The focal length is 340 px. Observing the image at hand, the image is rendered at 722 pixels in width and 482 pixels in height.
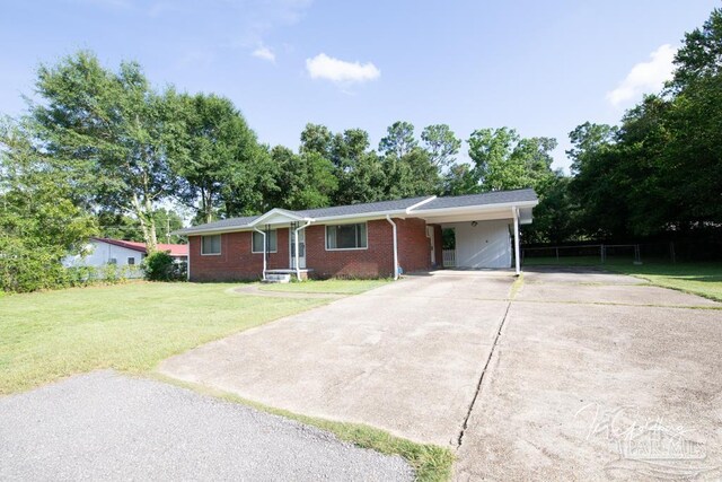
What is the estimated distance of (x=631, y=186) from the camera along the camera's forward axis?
21.8 metres

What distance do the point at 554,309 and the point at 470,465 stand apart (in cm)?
551

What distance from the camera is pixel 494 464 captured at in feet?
7.11

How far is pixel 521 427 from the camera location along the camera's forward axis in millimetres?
2607

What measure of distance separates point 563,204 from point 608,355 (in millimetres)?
30347

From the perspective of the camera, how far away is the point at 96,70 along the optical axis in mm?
24750

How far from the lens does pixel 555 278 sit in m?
12.1

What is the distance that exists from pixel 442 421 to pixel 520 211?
14285mm

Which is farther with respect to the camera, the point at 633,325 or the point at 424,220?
the point at 424,220

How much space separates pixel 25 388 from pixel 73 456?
208cm

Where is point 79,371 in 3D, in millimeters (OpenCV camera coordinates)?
(-3482, 1619, 4223)

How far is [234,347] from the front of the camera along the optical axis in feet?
16.7

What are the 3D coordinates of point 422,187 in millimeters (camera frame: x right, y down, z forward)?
(6298, -5431, 34969)

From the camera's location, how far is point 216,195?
31.0 meters

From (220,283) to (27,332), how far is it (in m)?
10.6

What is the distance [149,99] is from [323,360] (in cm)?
3131

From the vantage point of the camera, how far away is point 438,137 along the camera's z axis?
142 ft

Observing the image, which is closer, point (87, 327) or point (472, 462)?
point (472, 462)

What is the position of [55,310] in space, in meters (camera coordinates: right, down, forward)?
(-8.21, 1.88, 9.18)

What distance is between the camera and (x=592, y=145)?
122ft

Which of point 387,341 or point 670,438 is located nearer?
point 670,438

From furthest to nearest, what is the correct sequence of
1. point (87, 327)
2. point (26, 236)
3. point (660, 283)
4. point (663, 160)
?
point (663, 160), point (26, 236), point (660, 283), point (87, 327)

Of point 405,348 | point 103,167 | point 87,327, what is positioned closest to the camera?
point 405,348
